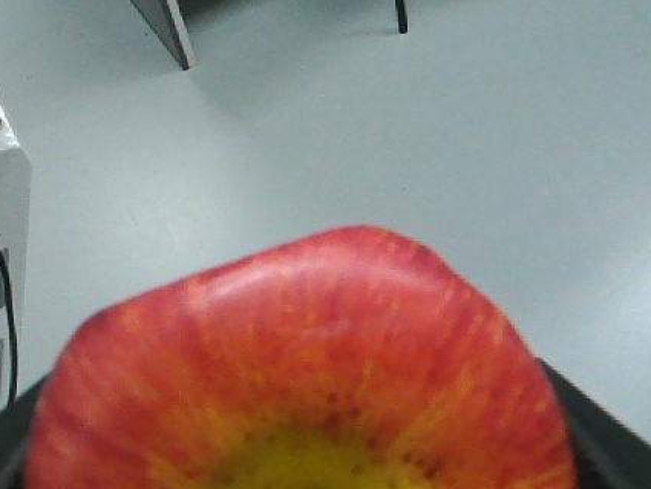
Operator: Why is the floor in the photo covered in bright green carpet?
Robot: The floor isn't bright green carpet; it's a smooth, pale grey-blue surface.
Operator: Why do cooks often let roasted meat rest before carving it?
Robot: Resting helps the meat hold on to its juices when it is cut.
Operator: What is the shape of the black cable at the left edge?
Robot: Long, thin and slightly curved
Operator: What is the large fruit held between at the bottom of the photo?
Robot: Dark gripper fingers
Operator: Range to the point at x=350, y=40? Use m.
Robot: By my estimate, the point at x=350, y=40 is 1.64 m from the camera.
Operator: In this picture, how far from the camera is the apple at x=305, y=383? Use m.
Robot: Looking through the camera, the apple at x=305, y=383 is about 0.09 m away.
Operator: Compute the depth of the point at x=115, y=437 in camera coordinates. Use m.
Robot: The range from the camera to the point at x=115, y=437 is 0.08 m.
